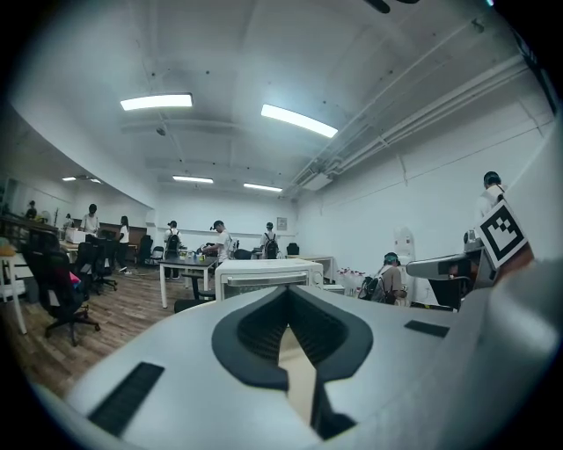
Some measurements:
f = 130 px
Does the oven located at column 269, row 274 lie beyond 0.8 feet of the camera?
Yes.

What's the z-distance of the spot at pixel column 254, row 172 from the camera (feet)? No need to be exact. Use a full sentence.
The range from the camera to the spot at pixel column 254, row 172 is 13 feet.

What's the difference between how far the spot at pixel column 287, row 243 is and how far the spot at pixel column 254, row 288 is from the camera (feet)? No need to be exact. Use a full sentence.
From the camera, the spot at pixel column 287, row 243 is more distant than the spot at pixel column 254, row 288 by 16 feet.

